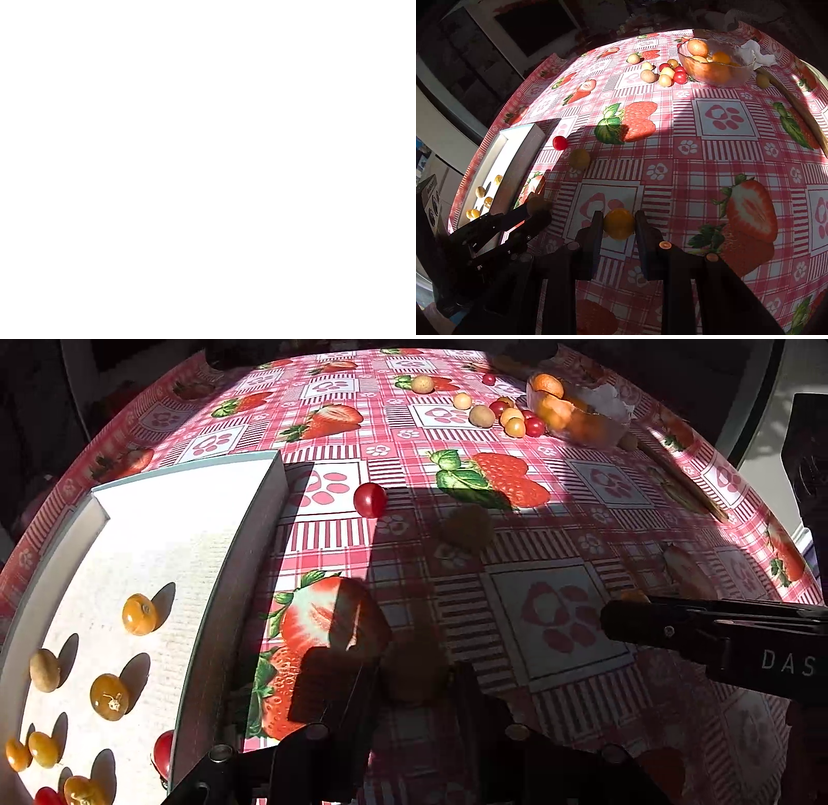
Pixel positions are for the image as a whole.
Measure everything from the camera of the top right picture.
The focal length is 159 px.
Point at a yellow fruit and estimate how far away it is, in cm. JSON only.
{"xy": [619, 224], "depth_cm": 10.9}
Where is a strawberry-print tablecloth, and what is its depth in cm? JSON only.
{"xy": [720, 160], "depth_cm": 12.3}
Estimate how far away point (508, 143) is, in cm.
32.6
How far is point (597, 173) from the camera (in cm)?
16.9
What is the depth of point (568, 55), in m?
2.209
